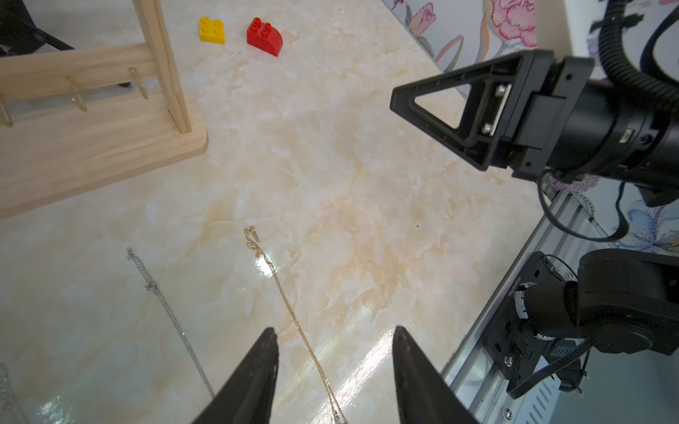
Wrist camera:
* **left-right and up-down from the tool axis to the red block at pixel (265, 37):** 105 mm to the left; 138 mm up
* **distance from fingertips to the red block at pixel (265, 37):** 399 mm
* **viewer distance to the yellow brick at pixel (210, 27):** 338 mm
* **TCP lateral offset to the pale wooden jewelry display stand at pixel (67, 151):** 253 mm to the left
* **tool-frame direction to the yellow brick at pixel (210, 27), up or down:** up
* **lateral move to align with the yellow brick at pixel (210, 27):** 178 mm to the left
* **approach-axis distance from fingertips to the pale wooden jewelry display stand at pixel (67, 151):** 159 mm
